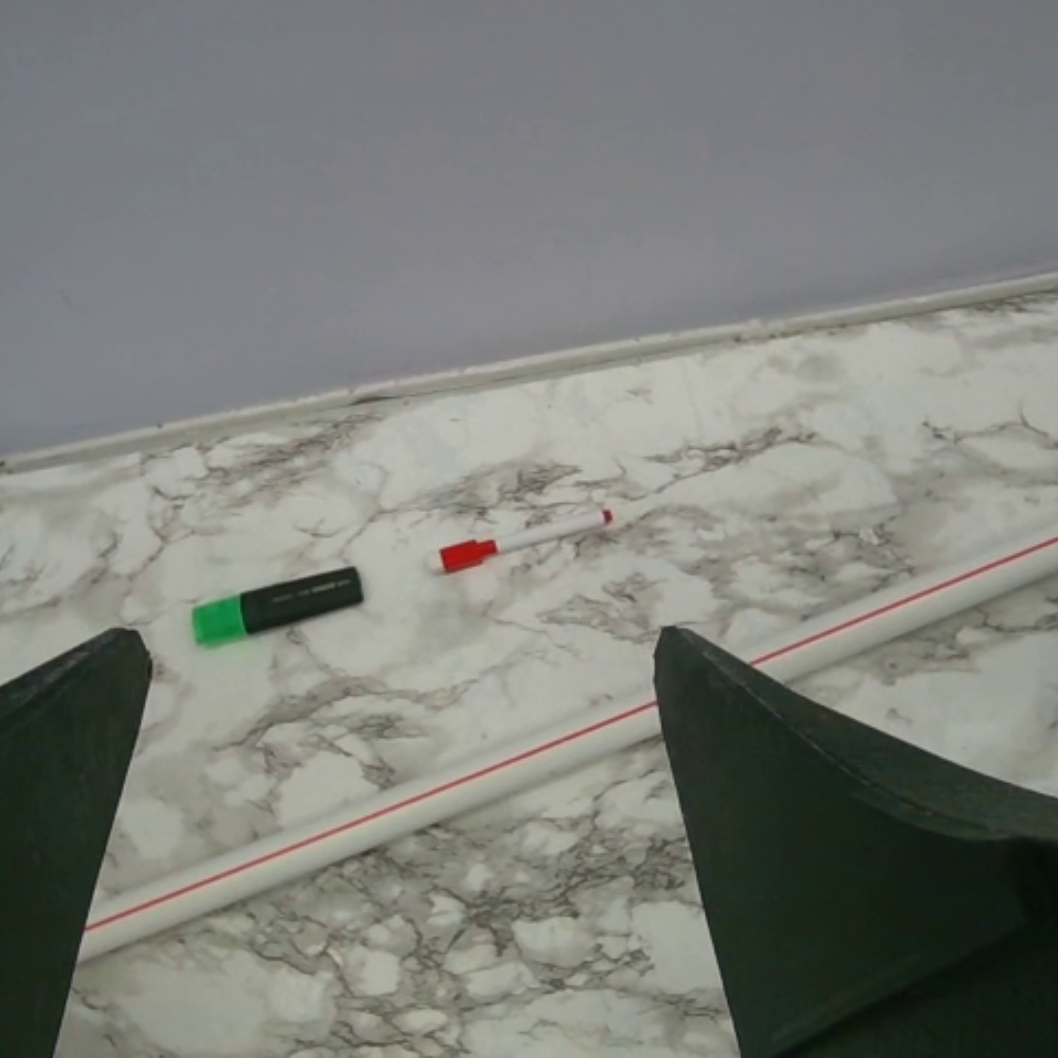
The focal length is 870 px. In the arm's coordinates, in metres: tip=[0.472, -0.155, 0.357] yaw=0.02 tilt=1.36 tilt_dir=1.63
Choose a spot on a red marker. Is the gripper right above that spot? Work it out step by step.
Red marker: at (468, 552)
Going straight down, the gripper lands at: (534, 877)
Offset right in the image: about -0.029 m
Offset up in the image: about 0.183 m
Image right, in the arm's axes = (cos(yaw), sin(yaw)) = (cos(0.02), sin(0.02)) = (1.000, 0.020)
Image up, in the arm's axes = (-sin(yaw), cos(yaw)) = (-0.020, 1.000)
Move = offset right * image right + offset up * image up = -0.029 * (1.000, 0.020) + 0.183 * (-0.020, 1.000) = (-0.033, 0.182) m
New position = tip + move = (0.472, -0.155) + (-0.033, 0.182) = (0.439, 0.027) m
Distance to move = sqrt((-0.033)^2 + 0.182^2) = 0.185 m
Lined up (within 0.02 m)? 0.185 >= 0.02, so no
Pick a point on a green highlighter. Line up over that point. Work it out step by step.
Green highlighter: at (243, 616)
Going straight down, the gripper lands at: (534, 877)
Offset right in the image: about -0.166 m
Offset up in the image: about 0.149 m
Image right, in the arm's axes = (cos(yaw), sin(yaw)) = (cos(0.02), sin(0.02)) = (1.000, 0.020)
Image up, in the arm's axes = (-sin(yaw), cos(yaw)) = (-0.020, 1.000)
Move = offset right * image right + offset up * image up = -0.166 * (1.000, 0.020) + 0.149 * (-0.020, 1.000) = (-0.169, 0.146) m
New position = tip + move = (0.472, -0.155) + (-0.169, 0.146) = (0.303, -0.009) m
Distance to move = sqrt((-0.169)^2 + 0.146^2) = 0.223 m
Lined up before moving (within 0.02 m)? 0.223 >= 0.02, so no
